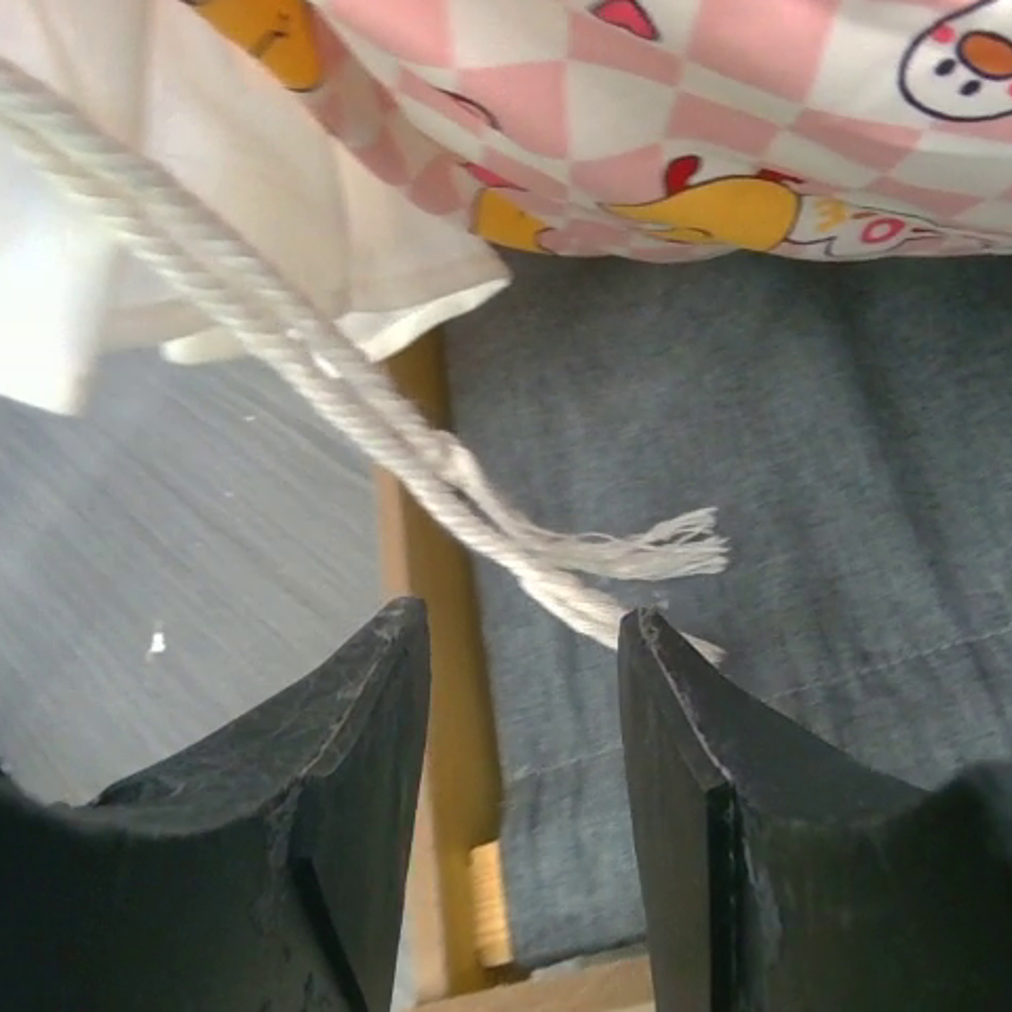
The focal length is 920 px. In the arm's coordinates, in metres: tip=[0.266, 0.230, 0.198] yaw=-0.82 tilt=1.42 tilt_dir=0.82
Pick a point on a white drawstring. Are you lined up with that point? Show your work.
White drawstring: at (173, 232)
Spot straight below the gripper: (695, 781)
Offset right in the picture ≈ -0.038 m
Offset up in the picture ≈ 0.055 m
Picture right, in the arm's axes = (cos(yaw), sin(yaw)) = (cos(-0.82), sin(-0.82)) = (0.682, -0.731)
Picture up, in the arm's axes = (-sin(yaw), cos(yaw)) = (0.731, 0.682)
Move = offset right × picture right + offset up × picture up = -0.038 × (0.682, -0.731) + 0.055 × (0.731, 0.682) = (0.014, 0.065) m
Target = tip + move = (0.266, 0.230) + (0.014, 0.065) = (0.280, 0.295) m
Distance to move = √(0.014² + 0.065²) = 0.066 m
Lined up (within 0.02 m)? 0.066 ≥ 0.02, so no
